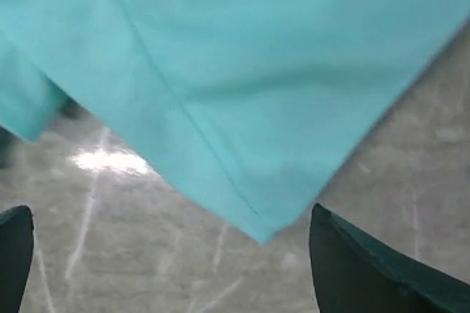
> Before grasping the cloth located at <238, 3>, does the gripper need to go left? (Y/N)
N
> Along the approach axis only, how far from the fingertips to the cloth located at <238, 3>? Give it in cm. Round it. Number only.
10
